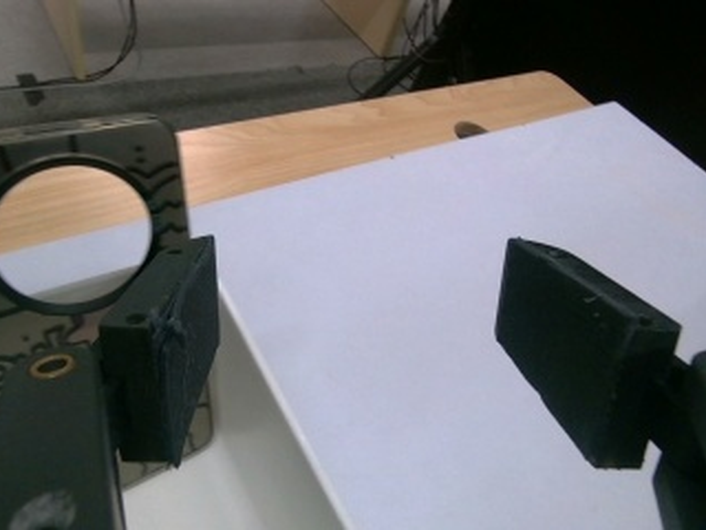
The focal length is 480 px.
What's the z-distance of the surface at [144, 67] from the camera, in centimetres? 154.2
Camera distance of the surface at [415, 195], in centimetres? 42.4
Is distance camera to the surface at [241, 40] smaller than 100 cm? no
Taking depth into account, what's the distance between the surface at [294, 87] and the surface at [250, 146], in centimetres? 140.4
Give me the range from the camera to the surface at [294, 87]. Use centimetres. 172.0
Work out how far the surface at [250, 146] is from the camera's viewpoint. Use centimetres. 42.8
